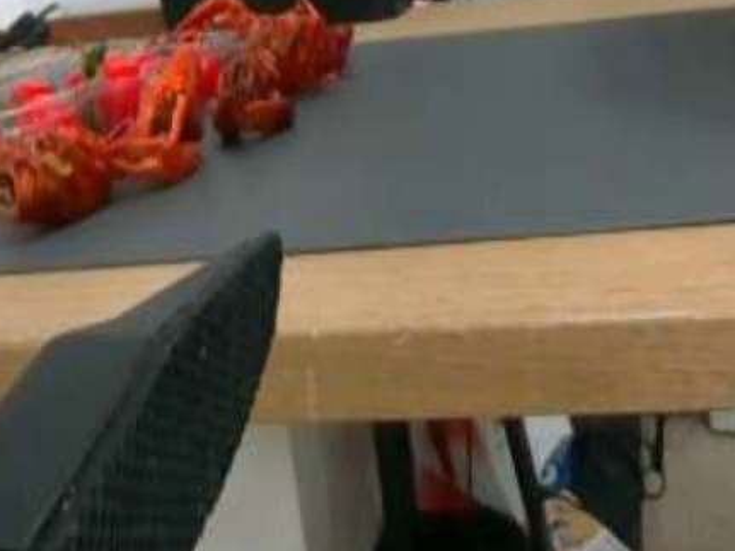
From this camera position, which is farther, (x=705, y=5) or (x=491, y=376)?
(x=705, y=5)

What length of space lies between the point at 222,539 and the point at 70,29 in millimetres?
533

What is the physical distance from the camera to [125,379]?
0.298ft

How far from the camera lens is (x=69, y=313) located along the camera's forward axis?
283 millimetres

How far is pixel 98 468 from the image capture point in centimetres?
8.3

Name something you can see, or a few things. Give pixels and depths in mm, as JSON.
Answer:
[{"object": "tabletop", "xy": [681, 307], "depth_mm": 206}]

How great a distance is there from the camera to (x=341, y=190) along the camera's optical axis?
13.41 inches

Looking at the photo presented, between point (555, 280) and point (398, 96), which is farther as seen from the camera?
point (398, 96)

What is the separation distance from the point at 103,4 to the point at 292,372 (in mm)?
785

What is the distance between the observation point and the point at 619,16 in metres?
0.623

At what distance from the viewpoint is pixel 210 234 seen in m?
0.321

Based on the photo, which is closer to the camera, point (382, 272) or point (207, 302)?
point (207, 302)

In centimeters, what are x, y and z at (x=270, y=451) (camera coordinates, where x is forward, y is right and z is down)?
(113.1, -11.8, 17.0)

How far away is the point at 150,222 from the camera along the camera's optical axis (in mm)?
343

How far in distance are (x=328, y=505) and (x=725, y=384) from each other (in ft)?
3.435

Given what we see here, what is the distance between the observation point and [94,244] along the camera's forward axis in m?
0.330

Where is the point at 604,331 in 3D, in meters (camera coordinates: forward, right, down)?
(0.210, 0.062, 0.011)

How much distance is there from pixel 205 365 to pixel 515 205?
20.4cm
